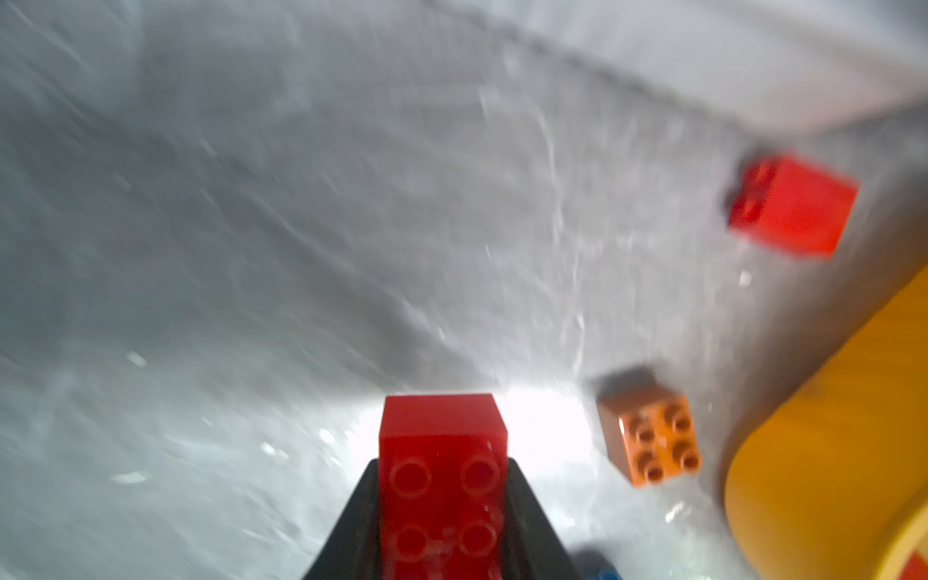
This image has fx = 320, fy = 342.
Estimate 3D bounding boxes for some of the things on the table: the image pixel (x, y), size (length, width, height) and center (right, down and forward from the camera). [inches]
orange toy brick: [648, 430], [1.4, 1.4, 0.9], [3.2, 2.3, 5.9] in

